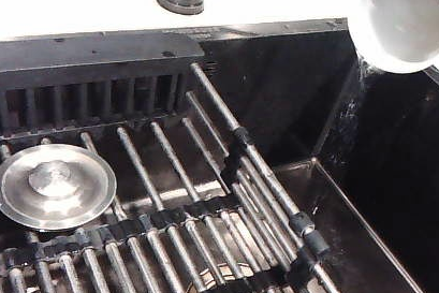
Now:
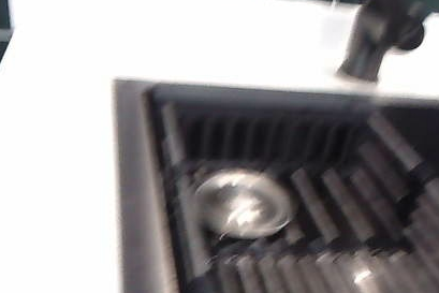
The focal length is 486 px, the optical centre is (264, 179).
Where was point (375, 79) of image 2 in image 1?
[198, 4]
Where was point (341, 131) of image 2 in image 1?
[165, 79]
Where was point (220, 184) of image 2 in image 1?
[31, 164]
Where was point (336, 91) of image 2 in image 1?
[154, 29]
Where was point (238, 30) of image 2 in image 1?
out of view
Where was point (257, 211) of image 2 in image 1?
[78, 192]
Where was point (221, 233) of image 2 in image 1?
[40, 226]
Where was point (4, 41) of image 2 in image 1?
out of view
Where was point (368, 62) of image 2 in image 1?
out of view
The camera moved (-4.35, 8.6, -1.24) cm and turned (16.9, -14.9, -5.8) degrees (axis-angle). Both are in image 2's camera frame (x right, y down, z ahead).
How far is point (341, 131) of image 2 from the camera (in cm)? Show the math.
Match in image 1: (165, 79)
Lens distortion: small
With the camera's turn undone = (165, 79) rotated by (-16.9, 14.9, 5.8) degrees = (297, 222)
Disparity in y = 222 − 131 = 91 px
Pixels from centre = 222 − 179 = 43 px
Depth = (focal length × move down − pixels from centre × move ahead) / disparity = (486 × 8.6 − 43 × (-1.24)) / 91 = (4179.6 − (-53.32)) / 91 = 4232.92 / 91 = 46.5 cm
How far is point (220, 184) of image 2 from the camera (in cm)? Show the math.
Match in image 1: (31, 164)
Lens distortion: small
With the camera's turn undone = (31, 164) rotated by (-16.9, 14.9, 5.8) degrees = (164, 290)
Disparity in y = 290 − 184 = 106 px
Pixels from centre = 290 − 179 = 111 px
Depth = (focal length × move down − pixels from centre × move ahead) / disparity = (486 × 8.6 − 111 × (-1.24)) / 106 = (4179.6 − (-137.64)) / 106 = 4317.24 / 106 = 40.7 cm
